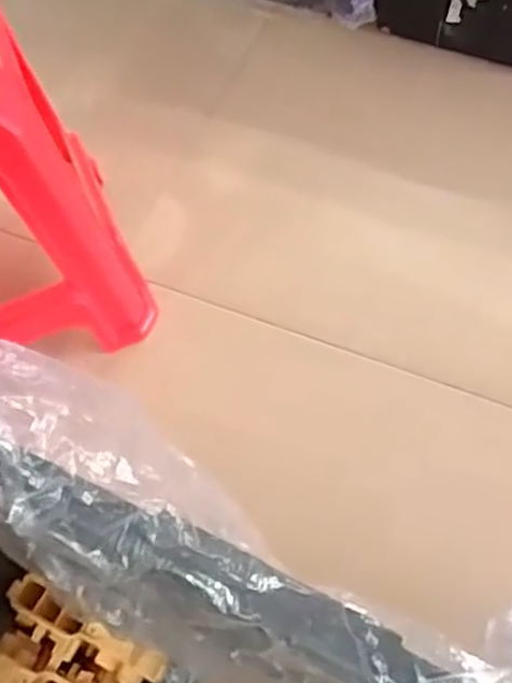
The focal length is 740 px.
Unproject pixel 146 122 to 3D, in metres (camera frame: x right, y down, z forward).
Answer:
(-0.191, -0.383, 1.278)

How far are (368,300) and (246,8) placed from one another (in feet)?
1.998

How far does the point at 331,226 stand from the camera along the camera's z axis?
1.190m

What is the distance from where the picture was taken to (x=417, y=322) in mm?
1113

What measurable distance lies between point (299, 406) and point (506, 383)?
375 millimetres

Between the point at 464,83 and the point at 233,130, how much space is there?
406 mm

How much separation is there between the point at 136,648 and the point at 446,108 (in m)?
1.012

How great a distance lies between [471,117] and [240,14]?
467 mm

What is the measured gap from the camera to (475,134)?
118.6 cm

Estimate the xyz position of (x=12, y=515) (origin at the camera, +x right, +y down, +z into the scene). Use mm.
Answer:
(-102, 73, 332)

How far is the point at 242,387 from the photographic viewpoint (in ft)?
4.217

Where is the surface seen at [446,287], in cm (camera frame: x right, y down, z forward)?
(30.1, -8.5, 114.6)

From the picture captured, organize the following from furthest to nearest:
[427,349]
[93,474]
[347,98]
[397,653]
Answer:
[347,98] > [427,349] > [93,474] > [397,653]

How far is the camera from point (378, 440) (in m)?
1.267

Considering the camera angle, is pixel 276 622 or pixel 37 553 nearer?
pixel 276 622

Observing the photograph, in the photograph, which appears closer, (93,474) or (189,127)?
(93,474)

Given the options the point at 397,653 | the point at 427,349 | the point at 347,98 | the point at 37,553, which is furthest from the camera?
the point at 347,98

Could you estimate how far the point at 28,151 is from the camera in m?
0.790

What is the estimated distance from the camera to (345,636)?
304 millimetres

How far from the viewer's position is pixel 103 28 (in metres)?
1.365

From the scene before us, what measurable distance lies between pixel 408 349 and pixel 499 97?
48.8 cm

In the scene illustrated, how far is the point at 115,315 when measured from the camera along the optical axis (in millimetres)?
1049

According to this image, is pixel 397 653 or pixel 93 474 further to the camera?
pixel 93 474
